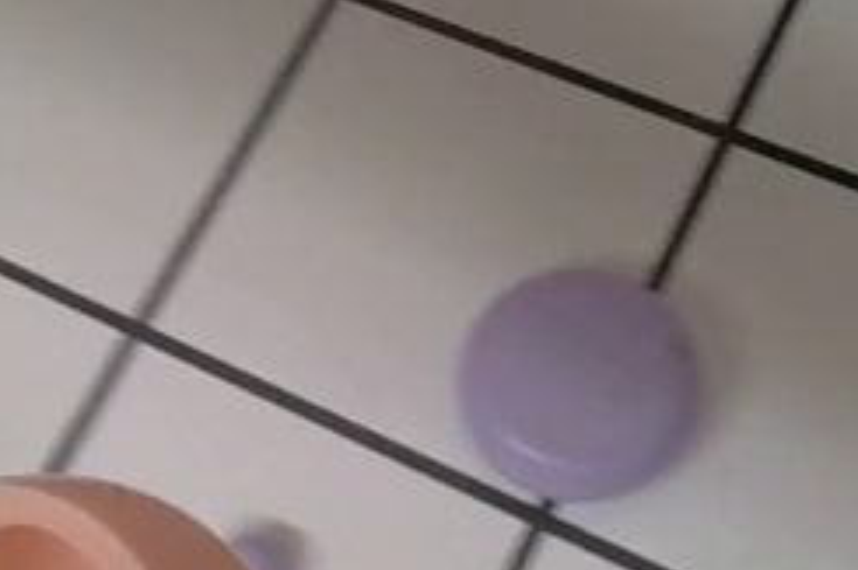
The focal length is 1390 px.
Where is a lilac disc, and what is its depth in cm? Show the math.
Location: (579, 368)
Edges: (460, 386), (698, 386)
Apparent span = 698 - 460 = 238 px
Real span: about 4.7 cm
Depth = focal length * real span / apparent span = 1390 * 4.7 / 238 = 27.4 cm
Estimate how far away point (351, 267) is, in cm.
31.5
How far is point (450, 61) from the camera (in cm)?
32.9
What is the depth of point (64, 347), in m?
0.32
